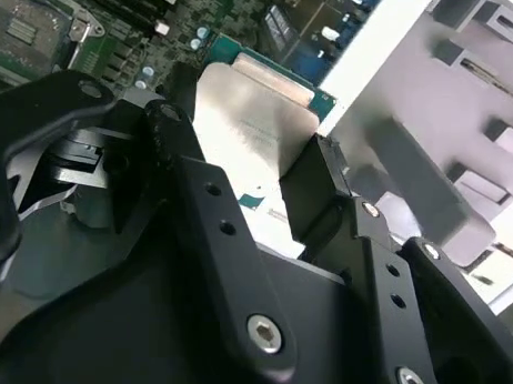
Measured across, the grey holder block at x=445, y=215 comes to 29 millimeters.
